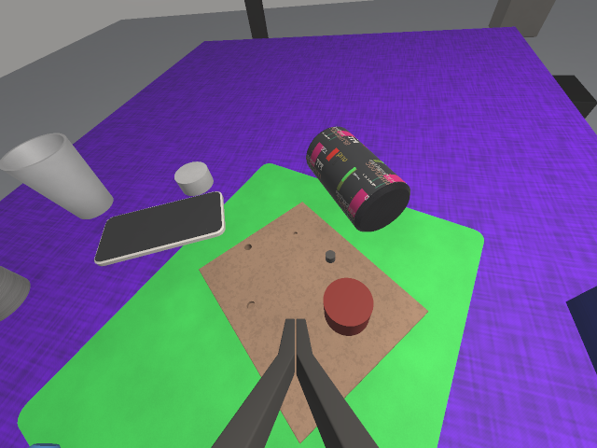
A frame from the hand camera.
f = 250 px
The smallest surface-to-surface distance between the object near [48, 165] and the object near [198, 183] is 10 cm.
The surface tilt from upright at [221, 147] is 90 deg.
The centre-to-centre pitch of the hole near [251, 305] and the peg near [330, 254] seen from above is 9 cm.
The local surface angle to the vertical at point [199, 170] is 90 deg.
